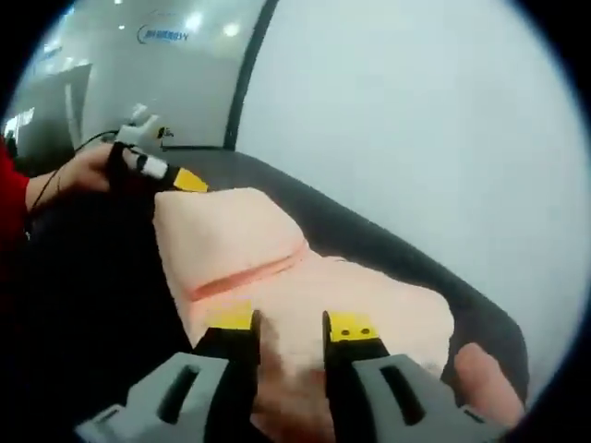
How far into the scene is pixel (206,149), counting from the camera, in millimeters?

It's 770 mm away.

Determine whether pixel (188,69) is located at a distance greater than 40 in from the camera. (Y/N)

N

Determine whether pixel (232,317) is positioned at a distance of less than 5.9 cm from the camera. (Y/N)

N

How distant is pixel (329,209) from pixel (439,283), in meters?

approx 0.277 m

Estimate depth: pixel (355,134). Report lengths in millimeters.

Close to 433 mm.

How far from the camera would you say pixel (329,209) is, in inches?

About 16.8 in.

